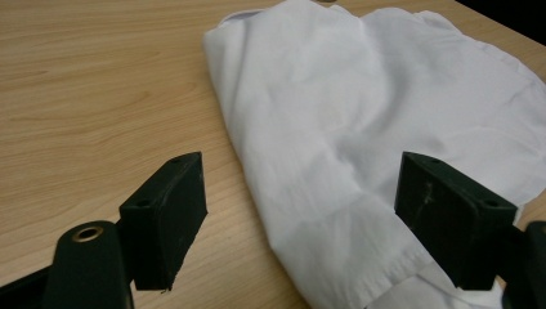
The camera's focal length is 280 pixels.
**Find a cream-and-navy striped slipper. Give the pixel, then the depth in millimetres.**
I can't tell, because I don't see any cream-and-navy striped slipper.

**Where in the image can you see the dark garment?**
I'd need a view that shows the dark garment, and this one doesn't.

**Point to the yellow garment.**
I don't see the yellow garment anywhere in the frame.

